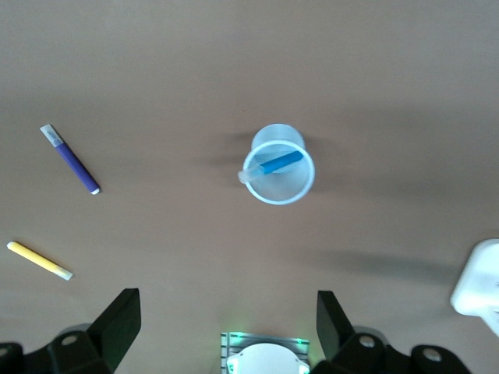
fingertips to the blue marker near (246, 175) under 10 cm? (yes/no) -> no
